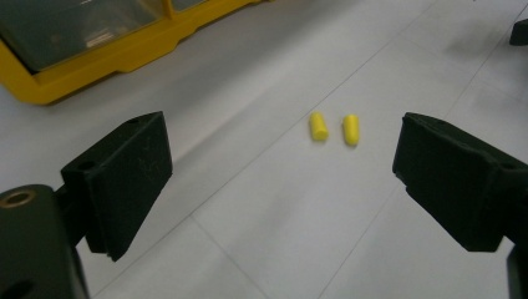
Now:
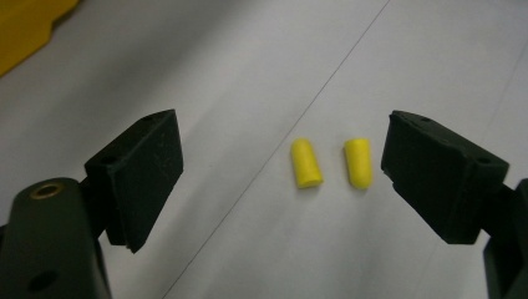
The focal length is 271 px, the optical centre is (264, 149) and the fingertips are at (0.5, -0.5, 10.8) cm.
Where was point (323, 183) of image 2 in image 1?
[328, 139]
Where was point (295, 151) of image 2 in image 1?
[312, 117]
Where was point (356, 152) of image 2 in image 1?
[349, 122]
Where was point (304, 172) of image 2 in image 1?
[317, 126]
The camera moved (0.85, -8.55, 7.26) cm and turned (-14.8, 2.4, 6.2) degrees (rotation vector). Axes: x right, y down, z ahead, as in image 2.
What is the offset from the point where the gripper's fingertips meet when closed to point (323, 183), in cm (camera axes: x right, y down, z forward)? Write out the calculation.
Match in image 1: (328, 139)
Lens distortion: small
With the camera's turn undone = (328, 139) rotated by (14.8, -2.4, -6.2) degrees = (313, 60)
Disparity in y = 60 - 183 = -123 px
Pixels from centre = 60 - 149 = -89 px
Depth = (focal length * move down - pixels from centre * move ahead) / disparity = (271 * (-8.55) - (-89) * 7.26) / (-123) = (-2317.05 - (-646.14)) / (-123) = -1670.91 / (-123) = 13.6 cm
Right of the camera = (x - centre x) * depth / focal length = (323 - 264) * 13.6 / 271 = 3.0 cm
Down from the camera = (y - centre y) * depth / focal length = (183 - 149) * 13.6 / 271 = 1.7 cm
From the fingertips = (right, down, depth) - fingertips = (3.0, 1.7, 13.6) - (0.5, -0.5, 10.8) = (2.5, 2.2, 2.8) cm
Between the fingers? no
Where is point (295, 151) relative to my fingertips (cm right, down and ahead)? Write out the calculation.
Match in image 1: (312, 117)
Lens distortion: small
With the camera's turn undone = (312, 117) rotated by (14.8, -2.4, -6.2) degrees = (295, 38)
Disparity in y = 38 - 151 = -113 px
Pixels from centre = 38 - 149 = -111 px
Depth = (focal length * move down - pixels from centre * move ahead) / disparity = (271 * (-8.55) - (-111) * 7.26) / (-113) = (-2317.05 - (-805.86)) / (-113) = -1511.19 / (-113) = 13.4 cm
Right of the camera = (x - centre x) * depth / focal length = (295 - 264) * 13.4 / 271 = 1.5 cm
Down from the camera = (y - centre y) * depth / focal length = (151 - 149) * 13.4 / 271 = 0.1 cm
From the fingertips = (right, down, depth) - fingertips = (1.5, 0.1, 13.4) - (0.5, -0.5, 10.8) = (1.0, 0.6, 2.6) cm
Between the fingers? no
